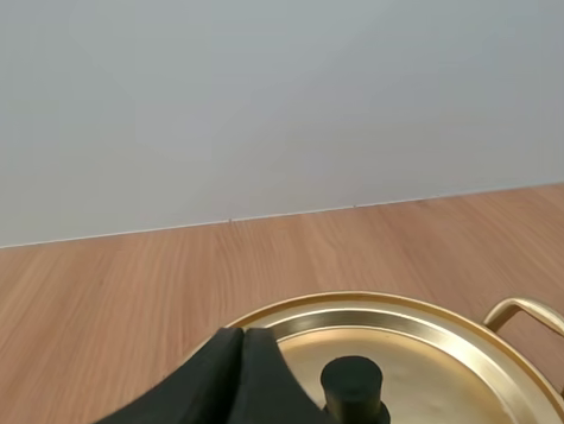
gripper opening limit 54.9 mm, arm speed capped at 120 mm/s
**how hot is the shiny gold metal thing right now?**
can't tell its temperature from a photo.

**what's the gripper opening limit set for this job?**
54.9 mm

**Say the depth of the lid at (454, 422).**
The depth is 18.9 cm.

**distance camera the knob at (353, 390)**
About 16.8 cm from the camera.

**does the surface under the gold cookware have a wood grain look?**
yes, it does

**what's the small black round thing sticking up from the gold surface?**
a lid knob

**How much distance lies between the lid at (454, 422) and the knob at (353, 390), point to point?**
Close to 5.6 cm.

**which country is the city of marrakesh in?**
morocco

